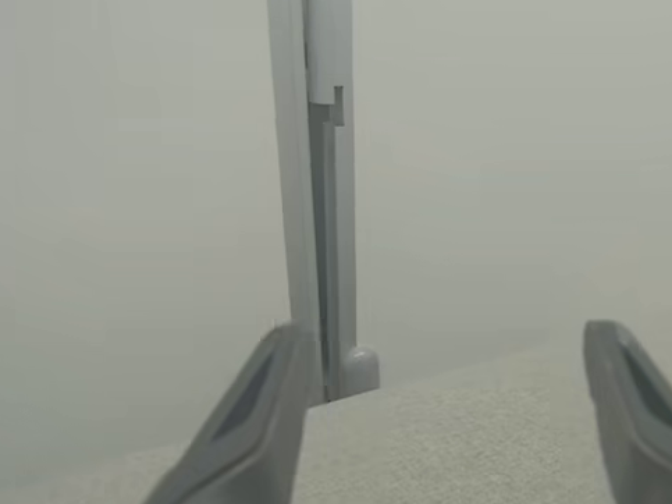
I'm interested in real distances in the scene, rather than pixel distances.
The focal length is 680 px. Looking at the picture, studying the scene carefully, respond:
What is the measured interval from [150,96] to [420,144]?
24.2cm

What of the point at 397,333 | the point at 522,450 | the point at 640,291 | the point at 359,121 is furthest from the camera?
the point at 640,291

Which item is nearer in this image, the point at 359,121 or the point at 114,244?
the point at 114,244

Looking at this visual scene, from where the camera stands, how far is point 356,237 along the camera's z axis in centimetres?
65.8

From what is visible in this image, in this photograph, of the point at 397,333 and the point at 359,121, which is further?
the point at 397,333

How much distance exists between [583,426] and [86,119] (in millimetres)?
405

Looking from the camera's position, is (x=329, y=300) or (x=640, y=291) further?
(x=640, y=291)

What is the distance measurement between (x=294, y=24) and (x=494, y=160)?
243 mm

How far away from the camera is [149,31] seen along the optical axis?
52.8 cm

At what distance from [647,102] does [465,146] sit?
0.242m

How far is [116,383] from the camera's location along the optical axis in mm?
593

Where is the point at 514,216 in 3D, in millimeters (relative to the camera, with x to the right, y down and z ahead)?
(188, -37, 715)

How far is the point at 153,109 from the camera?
1.789 feet

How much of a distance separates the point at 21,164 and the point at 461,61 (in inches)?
14.69

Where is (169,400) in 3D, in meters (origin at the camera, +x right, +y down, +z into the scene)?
(-0.139, 0.126, 0.617)

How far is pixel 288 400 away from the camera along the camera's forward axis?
0.092 m

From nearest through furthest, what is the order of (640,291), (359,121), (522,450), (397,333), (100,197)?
(522,450)
(100,197)
(359,121)
(397,333)
(640,291)

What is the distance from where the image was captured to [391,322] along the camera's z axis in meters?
0.702

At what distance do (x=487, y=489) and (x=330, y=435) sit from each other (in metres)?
0.089

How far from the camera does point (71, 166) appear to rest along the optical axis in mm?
535

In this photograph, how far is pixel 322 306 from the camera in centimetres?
67.1

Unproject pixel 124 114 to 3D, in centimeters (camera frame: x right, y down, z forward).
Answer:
(-15.3, -10.1, 53.8)

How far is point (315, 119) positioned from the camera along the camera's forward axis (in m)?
0.609
